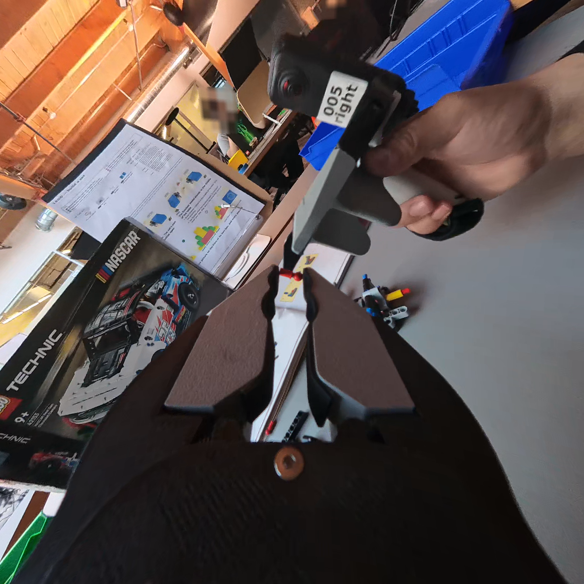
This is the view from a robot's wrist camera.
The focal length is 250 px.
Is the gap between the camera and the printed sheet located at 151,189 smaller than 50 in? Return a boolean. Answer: True
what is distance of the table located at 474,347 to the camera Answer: About 7.4 in.
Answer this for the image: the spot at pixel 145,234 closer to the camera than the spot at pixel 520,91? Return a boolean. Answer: False
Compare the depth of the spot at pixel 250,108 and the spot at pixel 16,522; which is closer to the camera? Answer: The spot at pixel 16,522.
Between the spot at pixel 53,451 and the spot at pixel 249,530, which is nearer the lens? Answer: The spot at pixel 249,530.
